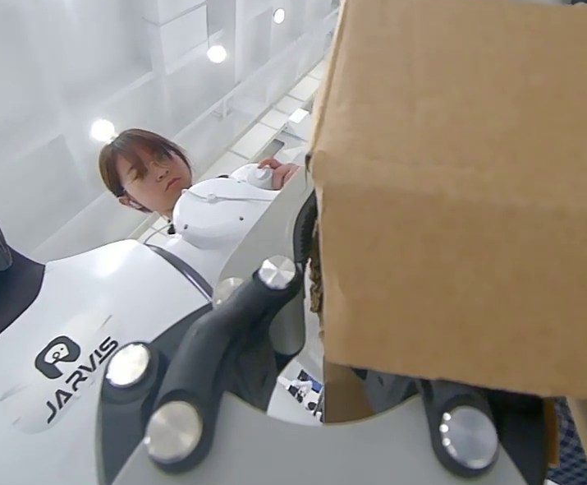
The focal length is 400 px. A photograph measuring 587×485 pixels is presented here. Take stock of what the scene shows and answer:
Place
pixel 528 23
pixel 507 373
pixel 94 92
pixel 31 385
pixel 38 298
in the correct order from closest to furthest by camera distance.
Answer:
pixel 507 373 → pixel 528 23 → pixel 31 385 → pixel 38 298 → pixel 94 92

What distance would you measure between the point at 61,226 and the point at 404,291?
489.3 centimetres

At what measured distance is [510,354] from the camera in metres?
0.065

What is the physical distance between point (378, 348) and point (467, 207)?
28 mm

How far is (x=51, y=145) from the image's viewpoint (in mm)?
3842

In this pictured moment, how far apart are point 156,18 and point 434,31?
4.613 meters

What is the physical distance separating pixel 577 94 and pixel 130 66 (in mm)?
4688

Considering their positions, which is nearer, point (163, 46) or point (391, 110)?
point (391, 110)

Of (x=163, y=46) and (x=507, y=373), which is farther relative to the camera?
(x=163, y=46)

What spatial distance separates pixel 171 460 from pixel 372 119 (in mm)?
66

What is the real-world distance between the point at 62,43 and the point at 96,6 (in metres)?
0.463

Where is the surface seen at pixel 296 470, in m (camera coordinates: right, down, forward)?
(0.000, 0.033, 0.063)

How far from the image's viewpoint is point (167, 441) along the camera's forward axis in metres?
0.066

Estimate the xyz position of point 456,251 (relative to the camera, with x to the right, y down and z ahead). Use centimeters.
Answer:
(2.8, 0.2, 6.6)

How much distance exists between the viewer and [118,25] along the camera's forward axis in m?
3.687

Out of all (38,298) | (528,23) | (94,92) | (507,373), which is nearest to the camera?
(507,373)

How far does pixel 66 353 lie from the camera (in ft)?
1.185

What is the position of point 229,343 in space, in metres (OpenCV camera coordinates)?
(-0.012, 0.018, 0.080)

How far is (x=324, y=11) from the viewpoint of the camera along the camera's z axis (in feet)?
18.973

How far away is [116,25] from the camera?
3676 millimetres

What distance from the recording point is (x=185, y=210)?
1.778 feet

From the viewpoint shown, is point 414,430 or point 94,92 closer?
point 414,430

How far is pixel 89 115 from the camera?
395.1cm
